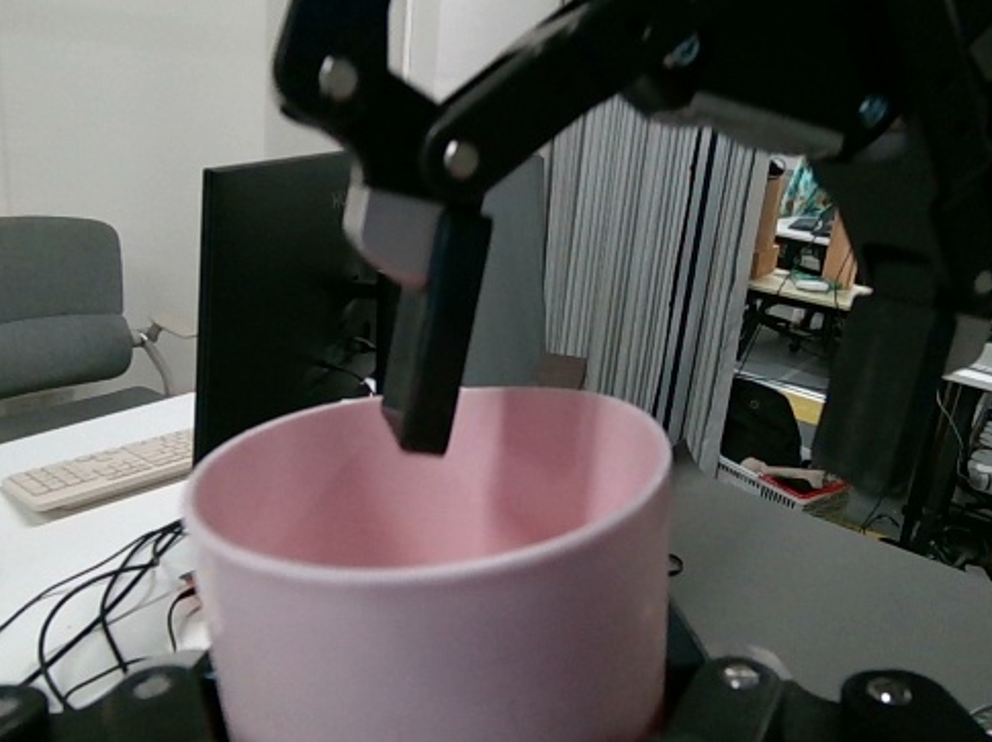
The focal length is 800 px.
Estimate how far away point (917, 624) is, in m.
0.919
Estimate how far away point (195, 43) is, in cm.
232.3
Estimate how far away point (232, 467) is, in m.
0.120
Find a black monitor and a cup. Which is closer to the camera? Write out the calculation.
Black monitor: pixel (295, 311), depth: about 84.3 cm
Cup: pixel (436, 624), depth: about 9.3 cm
Depths: 9.3 < 84.3
Closer to the camera: cup
